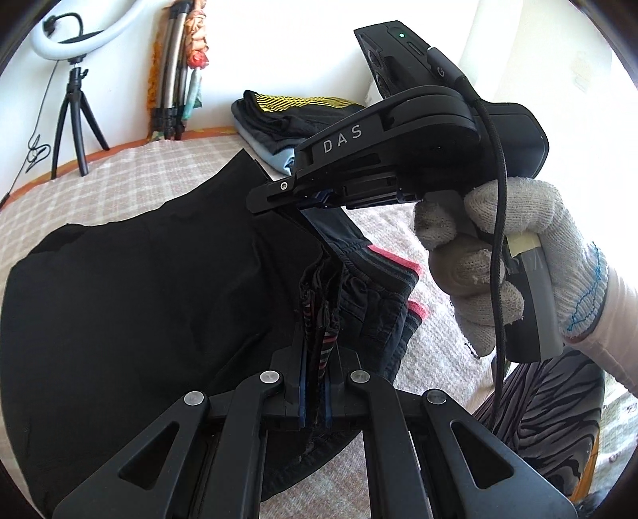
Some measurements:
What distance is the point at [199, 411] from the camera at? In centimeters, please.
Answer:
5.9 cm.
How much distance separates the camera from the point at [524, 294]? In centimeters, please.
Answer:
9.3 cm.
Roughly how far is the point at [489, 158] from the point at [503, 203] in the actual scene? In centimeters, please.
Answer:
2.2 cm.
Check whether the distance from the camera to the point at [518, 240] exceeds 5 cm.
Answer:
Yes.
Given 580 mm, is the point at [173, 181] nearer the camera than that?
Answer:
Yes.
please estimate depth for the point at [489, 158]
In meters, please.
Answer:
0.076 m.
